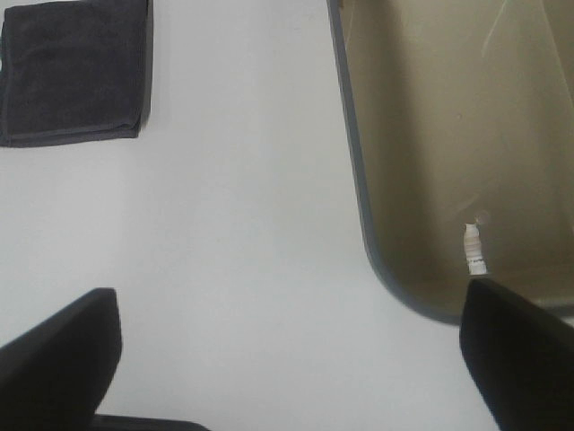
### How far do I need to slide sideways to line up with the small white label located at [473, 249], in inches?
7.2 inches right.

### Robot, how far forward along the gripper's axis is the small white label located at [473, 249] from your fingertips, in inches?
Looks like 11.0 inches.

